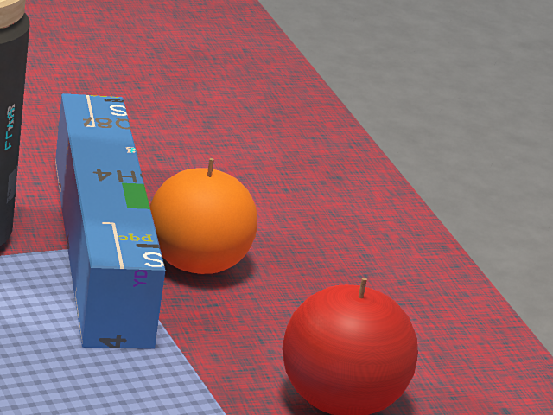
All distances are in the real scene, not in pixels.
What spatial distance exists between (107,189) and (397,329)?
18.6 centimetres

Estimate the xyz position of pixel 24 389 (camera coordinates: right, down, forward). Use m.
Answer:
(-0.119, 0.086, 0.769)

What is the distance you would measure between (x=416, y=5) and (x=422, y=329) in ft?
10.16

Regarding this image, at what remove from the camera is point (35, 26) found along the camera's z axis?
46.12 inches

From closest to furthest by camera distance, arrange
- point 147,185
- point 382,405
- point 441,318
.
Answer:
point 382,405
point 441,318
point 147,185

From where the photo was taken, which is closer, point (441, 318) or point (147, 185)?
point (441, 318)

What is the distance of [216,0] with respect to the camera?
1274mm

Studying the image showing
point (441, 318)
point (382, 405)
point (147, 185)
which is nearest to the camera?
point (382, 405)

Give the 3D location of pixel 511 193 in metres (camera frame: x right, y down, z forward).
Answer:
(0.444, -0.027, 3.060)

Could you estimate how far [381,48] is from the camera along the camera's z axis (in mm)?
3623

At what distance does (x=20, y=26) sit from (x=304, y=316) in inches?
8.28

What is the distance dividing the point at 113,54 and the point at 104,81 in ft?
0.17

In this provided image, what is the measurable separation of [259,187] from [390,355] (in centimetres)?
25.8

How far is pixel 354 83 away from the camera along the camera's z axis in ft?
11.23

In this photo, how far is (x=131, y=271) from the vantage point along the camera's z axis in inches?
31.16

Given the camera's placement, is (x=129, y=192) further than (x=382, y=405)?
Yes

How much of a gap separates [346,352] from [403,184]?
0.29 m

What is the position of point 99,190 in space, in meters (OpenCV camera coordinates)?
(-0.093, -0.009, 0.857)

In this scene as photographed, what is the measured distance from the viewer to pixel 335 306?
76.7 cm

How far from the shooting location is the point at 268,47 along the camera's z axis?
47.35 inches

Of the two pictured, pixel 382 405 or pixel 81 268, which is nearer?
pixel 382 405

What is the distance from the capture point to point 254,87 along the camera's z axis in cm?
113.2

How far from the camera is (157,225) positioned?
0.87 m
